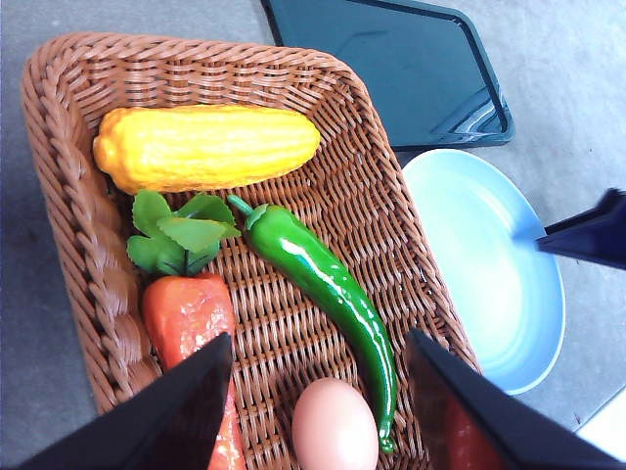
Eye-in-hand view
Length of the straight line joining the brown wicker basket near [62, 195] and the blue plate near [489, 264], in metres?

About 0.339 m.

Could you estimate how far the flat black tray near [391, 60] is from the camera, in metres?

About 0.420 m.

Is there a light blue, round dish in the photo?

Yes, a light blue, round dish is present.

Find the depth of the green pepper near [323, 284]. Measure in metres.

About 0.261 m.

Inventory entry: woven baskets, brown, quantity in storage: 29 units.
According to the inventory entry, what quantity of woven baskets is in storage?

The inventory entry lists 29 units in storage.

depth check: the surface at [268, 29] vs the yellow corn cob near [204, 146], which is farther

The surface at [268, 29].

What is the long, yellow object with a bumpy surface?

It appears to be an ear of corn.

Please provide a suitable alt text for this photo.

A woven basket holding assorted food items, viewed from above, with a dish and a dark tray beside it.

